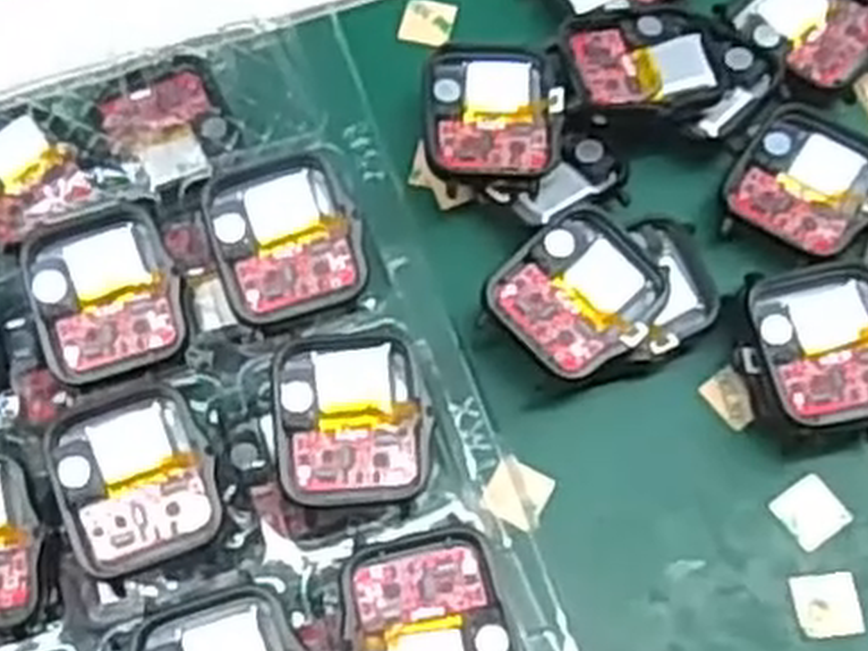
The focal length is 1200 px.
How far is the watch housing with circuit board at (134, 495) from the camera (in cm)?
29.4
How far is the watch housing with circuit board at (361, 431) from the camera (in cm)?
29.6
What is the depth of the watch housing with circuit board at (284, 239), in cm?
31.7
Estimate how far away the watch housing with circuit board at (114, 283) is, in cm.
31.5
